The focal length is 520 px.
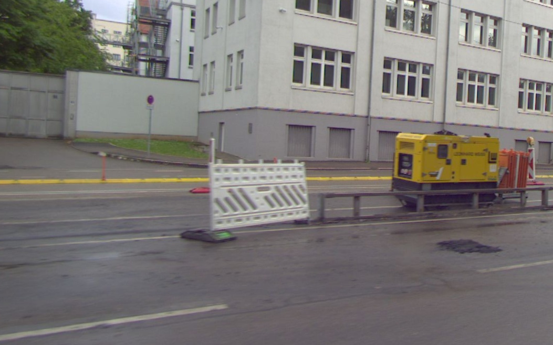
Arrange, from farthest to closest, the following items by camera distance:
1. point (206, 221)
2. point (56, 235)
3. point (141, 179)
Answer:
point (141, 179) → point (206, 221) → point (56, 235)

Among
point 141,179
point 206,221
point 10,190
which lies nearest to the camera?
point 206,221

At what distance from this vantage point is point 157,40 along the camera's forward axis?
60.2 metres

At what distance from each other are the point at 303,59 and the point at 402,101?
6.77 meters

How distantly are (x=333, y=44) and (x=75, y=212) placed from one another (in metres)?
21.1

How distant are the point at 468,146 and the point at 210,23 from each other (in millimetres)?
27737

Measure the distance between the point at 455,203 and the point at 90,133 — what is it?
3020cm

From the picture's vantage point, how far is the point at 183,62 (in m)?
56.1

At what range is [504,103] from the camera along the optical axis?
33.4 m

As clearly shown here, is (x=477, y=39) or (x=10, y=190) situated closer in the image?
(x=10, y=190)

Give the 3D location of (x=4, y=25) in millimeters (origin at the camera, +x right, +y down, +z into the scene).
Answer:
(-17139, -9188, 36543)

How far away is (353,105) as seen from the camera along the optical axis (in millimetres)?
28996

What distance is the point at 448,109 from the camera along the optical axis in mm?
31547

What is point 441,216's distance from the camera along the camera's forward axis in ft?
32.3

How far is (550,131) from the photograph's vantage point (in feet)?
116

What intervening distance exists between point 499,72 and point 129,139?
23947 mm

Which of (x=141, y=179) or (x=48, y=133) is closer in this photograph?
(x=141, y=179)

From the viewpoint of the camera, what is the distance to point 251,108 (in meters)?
27.3

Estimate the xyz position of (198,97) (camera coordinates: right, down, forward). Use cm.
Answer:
(-533, -518, 3801)

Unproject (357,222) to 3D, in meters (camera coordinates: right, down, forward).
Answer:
(1.48, 0.86, 9.28)

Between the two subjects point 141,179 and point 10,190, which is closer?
point 10,190

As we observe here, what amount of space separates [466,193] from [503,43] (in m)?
26.2

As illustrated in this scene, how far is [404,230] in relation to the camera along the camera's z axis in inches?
416
